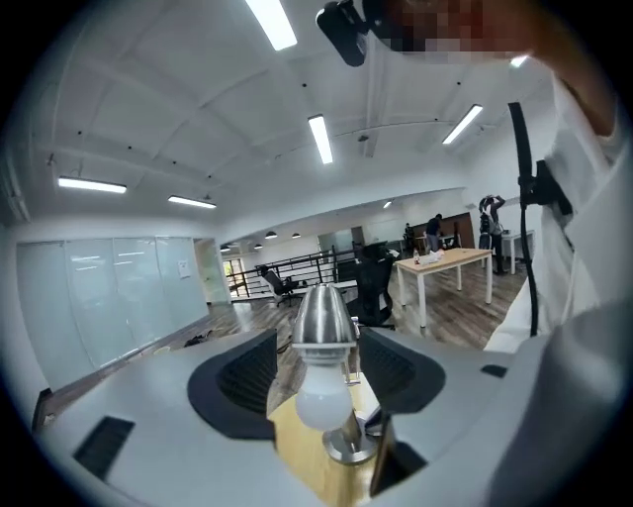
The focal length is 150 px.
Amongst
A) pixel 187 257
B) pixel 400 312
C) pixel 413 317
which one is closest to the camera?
pixel 413 317

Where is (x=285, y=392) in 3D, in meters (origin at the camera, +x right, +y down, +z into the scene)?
(-0.312, 1.269, 1.065)

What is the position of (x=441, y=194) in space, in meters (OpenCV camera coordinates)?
(4.492, -2.219, 4.361)

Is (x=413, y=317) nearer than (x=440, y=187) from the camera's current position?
Yes

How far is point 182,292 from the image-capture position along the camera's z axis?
3042 mm

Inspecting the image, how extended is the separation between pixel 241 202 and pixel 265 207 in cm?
91.5

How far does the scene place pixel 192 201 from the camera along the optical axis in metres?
2.627

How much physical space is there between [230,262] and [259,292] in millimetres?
1838

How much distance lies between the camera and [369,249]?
4.190ft

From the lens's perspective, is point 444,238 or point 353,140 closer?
point 353,140

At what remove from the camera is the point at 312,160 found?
3.737 metres

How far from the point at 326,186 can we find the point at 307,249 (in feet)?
8.202

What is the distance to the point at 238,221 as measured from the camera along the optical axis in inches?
171.84

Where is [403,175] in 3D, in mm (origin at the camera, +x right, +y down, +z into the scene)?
(2242, -2123, 3422)

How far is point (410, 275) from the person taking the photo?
358.5 cm

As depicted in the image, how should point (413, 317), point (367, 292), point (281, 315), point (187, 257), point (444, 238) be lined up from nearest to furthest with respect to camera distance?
1. point (367, 292)
2. point (413, 317)
3. point (281, 315)
4. point (187, 257)
5. point (444, 238)

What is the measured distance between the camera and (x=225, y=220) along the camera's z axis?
14.663ft

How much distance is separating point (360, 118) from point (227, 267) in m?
6.288

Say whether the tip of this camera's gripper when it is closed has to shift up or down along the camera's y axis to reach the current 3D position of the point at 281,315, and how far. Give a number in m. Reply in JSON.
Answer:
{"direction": "down", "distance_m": 1.215}

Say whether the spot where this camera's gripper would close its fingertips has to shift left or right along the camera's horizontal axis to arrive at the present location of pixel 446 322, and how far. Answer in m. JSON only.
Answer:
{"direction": "right", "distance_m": 1.580}

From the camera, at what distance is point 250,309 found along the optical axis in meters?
3.684

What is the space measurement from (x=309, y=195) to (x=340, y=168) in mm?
1128

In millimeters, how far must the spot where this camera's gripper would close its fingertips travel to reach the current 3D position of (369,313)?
1476

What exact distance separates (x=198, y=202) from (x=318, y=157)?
3209mm

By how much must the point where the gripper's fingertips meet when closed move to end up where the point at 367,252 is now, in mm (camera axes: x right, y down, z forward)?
(418, -78, 1176)

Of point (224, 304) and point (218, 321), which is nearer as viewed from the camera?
point (218, 321)

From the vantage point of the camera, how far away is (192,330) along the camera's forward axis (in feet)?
8.659
